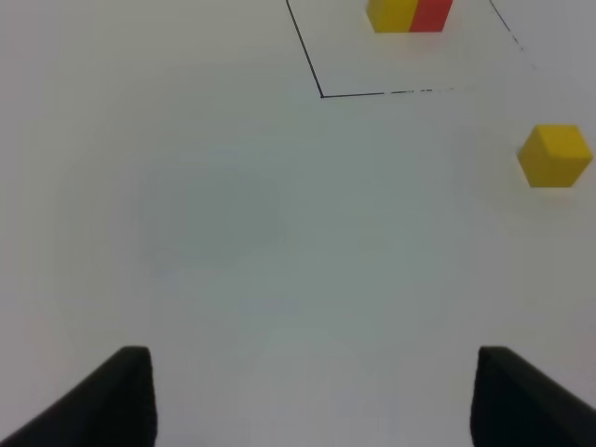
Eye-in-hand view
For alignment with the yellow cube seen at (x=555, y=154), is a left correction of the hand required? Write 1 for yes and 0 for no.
0
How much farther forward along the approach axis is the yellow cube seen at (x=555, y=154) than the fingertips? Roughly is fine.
About 33 cm.
